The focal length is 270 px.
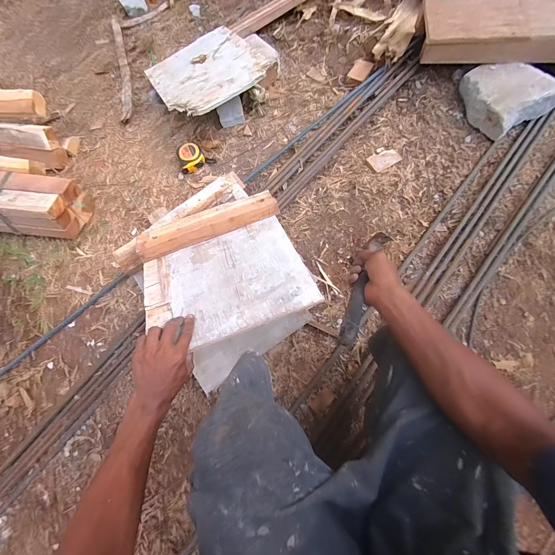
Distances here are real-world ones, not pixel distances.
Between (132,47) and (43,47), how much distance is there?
0.33 m

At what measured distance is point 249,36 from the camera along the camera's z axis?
0.83 metres

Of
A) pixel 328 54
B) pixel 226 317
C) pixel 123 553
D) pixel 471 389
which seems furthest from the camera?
pixel 328 54

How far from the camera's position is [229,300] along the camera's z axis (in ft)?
1.54

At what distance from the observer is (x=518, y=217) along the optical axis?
72.6 cm

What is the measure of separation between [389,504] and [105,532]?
34.2cm

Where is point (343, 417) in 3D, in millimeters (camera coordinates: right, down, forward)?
(151, 319, 614)

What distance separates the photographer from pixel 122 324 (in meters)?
0.68

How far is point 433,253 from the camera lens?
0.71 meters

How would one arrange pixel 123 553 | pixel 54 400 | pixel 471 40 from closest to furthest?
pixel 123 553, pixel 54 400, pixel 471 40

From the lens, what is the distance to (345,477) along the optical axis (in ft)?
1.01

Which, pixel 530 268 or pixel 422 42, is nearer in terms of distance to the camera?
pixel 530 268

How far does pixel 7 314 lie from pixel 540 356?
1.36m

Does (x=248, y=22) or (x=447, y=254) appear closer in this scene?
(x=447, y=254)

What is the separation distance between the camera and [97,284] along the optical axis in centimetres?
71.8

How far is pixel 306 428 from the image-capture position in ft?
2.00

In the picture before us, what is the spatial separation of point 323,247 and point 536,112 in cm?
69.3

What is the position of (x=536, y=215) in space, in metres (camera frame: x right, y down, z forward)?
(0.696, -0.167, 0.723)

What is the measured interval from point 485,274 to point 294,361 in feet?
1.77

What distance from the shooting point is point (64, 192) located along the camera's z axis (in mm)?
677

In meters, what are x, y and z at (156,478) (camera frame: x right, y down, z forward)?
(-0.261, 0.431, 0.578)

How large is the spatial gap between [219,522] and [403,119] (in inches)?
39.03

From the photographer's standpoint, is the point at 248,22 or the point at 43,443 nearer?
the point at 43,443
